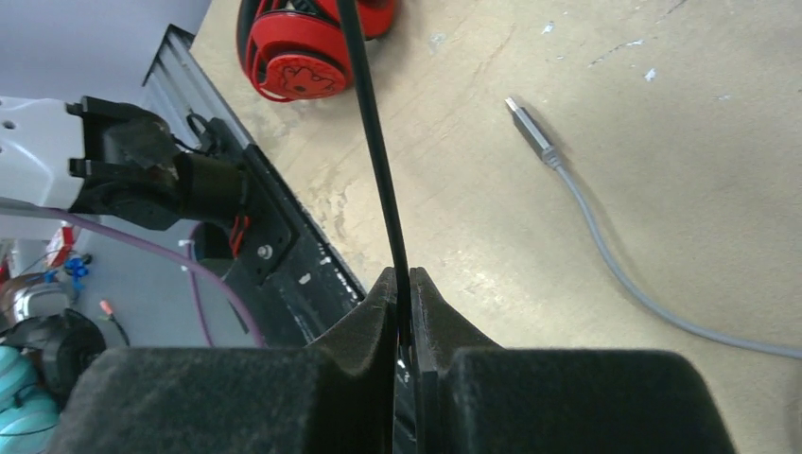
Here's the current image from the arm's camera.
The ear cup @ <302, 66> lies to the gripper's left.
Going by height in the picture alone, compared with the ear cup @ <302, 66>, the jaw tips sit lower.
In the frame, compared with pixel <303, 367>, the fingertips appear higher.
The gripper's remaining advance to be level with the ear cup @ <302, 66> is 200 mm.
